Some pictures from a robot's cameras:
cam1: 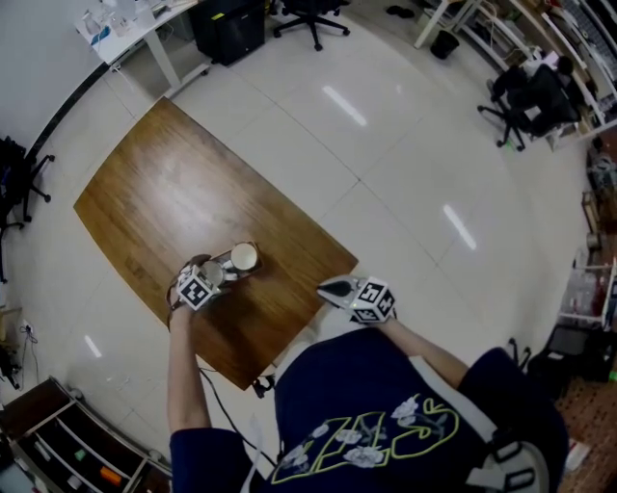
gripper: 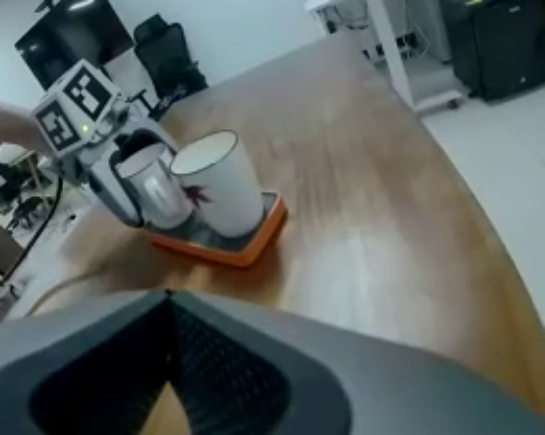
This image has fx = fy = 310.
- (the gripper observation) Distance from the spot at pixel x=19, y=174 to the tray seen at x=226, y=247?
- 3498mm.
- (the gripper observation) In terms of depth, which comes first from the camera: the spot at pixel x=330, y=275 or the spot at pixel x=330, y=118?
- The spot at pixel x=330, y=275.
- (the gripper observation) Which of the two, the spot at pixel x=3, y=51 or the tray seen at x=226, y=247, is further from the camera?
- The spot at pixel x=3, y=51.
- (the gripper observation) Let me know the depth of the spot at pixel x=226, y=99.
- 791mm.
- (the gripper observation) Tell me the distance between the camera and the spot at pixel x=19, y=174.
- 2636mm.
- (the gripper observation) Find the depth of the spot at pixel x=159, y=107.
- 2380mm.
